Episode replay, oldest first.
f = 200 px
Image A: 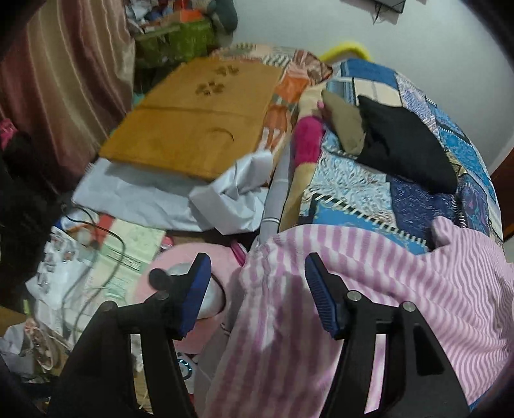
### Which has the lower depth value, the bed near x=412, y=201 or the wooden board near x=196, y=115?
the bed

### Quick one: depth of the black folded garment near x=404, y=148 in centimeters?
around 25.4 cm

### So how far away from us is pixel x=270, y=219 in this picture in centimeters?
around 27.1 cm

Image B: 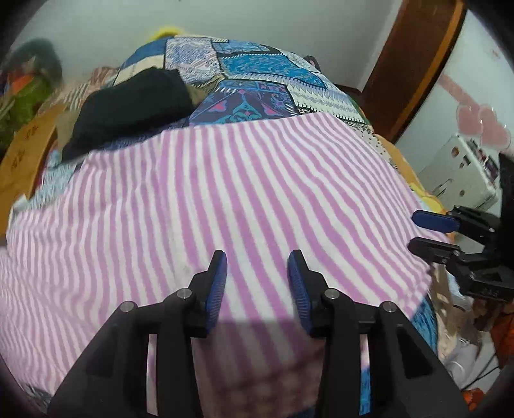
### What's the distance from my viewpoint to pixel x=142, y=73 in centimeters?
around 32.4 cm

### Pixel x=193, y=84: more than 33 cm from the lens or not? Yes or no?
yes

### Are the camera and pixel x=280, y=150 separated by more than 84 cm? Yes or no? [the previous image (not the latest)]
no

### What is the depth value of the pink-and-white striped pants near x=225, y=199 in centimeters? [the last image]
around 15.7 cm

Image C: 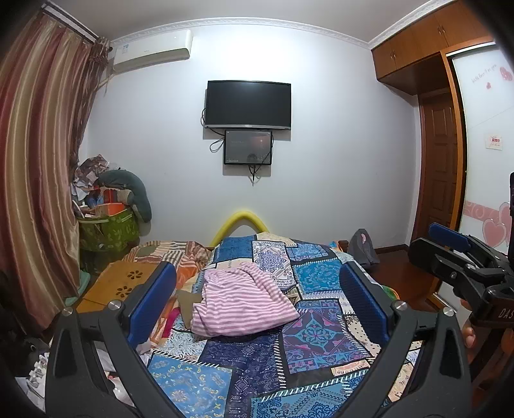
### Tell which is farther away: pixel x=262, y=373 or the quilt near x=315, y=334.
the quilt near x=315, y=334

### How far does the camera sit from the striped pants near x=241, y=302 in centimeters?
around 50.3 cm

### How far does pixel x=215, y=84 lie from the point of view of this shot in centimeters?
around 143.4 cm

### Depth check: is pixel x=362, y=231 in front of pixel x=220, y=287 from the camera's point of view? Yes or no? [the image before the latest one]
no

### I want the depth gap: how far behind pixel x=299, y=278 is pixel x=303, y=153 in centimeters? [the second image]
around 10.6 cm

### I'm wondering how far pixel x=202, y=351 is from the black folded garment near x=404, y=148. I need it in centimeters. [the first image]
around 45.2 cm

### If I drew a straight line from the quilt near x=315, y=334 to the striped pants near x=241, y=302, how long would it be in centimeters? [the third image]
around 22.6 cm

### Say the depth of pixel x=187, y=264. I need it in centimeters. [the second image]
around 12.6 cm

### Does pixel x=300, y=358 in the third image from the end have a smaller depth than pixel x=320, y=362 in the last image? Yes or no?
yes

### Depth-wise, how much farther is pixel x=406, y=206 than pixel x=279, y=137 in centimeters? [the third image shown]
around 30.0 cm

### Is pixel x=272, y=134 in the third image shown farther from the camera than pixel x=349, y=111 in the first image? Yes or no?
yes

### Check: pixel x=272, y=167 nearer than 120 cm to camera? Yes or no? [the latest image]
no

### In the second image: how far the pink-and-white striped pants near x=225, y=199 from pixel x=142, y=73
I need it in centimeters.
around 42.4 cm

